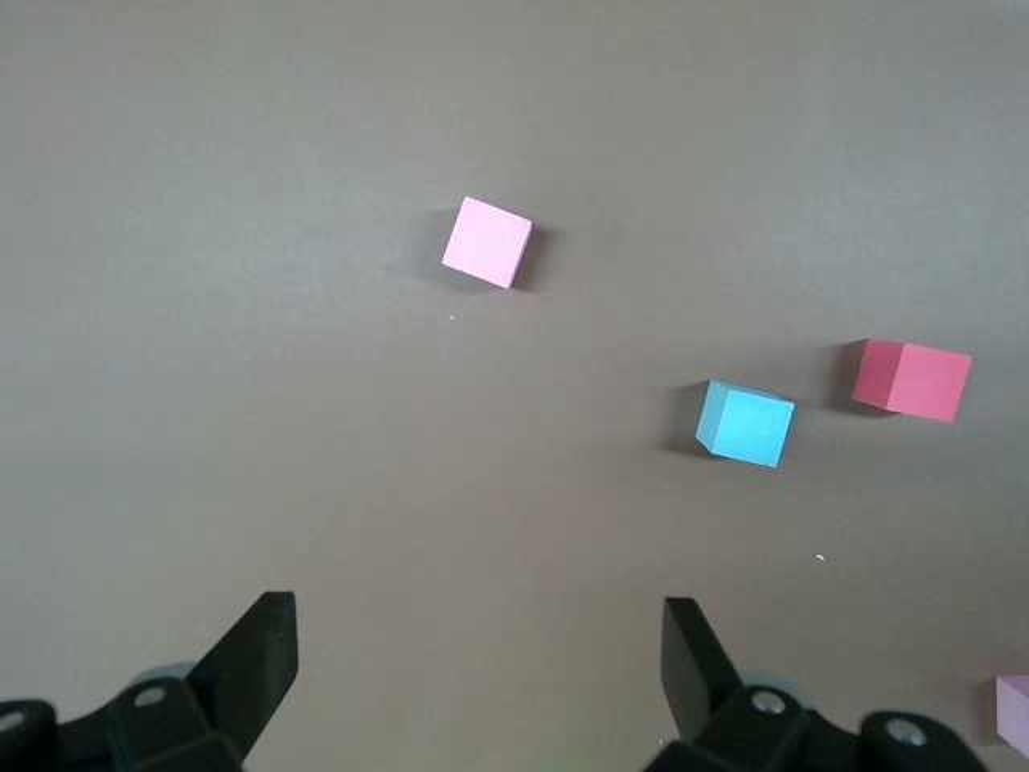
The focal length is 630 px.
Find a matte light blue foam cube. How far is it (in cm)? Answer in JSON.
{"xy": [745, 422], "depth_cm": 54.2}
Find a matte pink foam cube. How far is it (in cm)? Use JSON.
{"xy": [491, 237], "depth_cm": 52.3}
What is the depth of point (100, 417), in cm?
62.4
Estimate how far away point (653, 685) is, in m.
0.651
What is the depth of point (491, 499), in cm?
62.5
